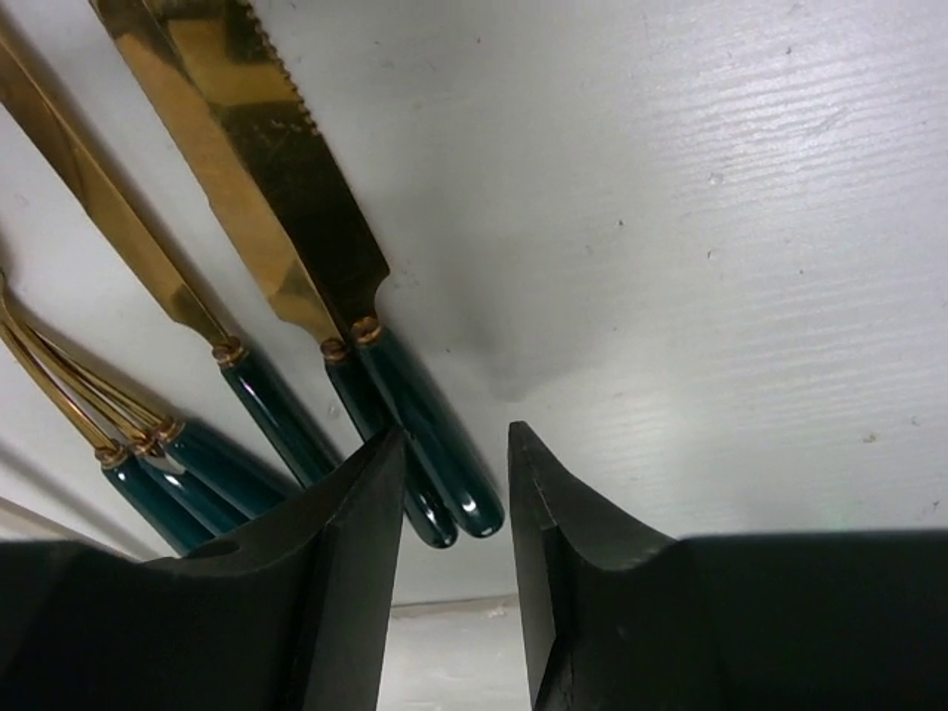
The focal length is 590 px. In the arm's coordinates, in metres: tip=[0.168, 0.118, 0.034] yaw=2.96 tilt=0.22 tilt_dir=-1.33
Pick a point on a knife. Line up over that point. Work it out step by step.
Knife: pixel (202, 58)
Spot straight below the gripper: (462, 400)
Gap right in the image ≈ -0.043 m
Gap up in the image ≈ 0.087 m
Image right, in the arm's axes = (cos(yaw), sin(yaw)) = (cos(2.96), sin(2.96)) = (-0.984, 0.181)
Image up, in the arm's axes = (-sin(yaw), cos(yaw)) = (-0.181, -0.984)
Move = gap right · image right + gap up · image up = -0.043 · (-0.984, 0.181) + 0.087 · (-0.181, -0.984) = (0.027, -0.093) m
Goal = tip + move = (0.168, 0.118) + (0.027, -0.093) = (0.195, 0.025) m
Distance to move = √(0.027² + (-0.093)²) = 0.097 m
Lined up before moving (within 0.02 m)? 0.097 ≥ 0.02, so no
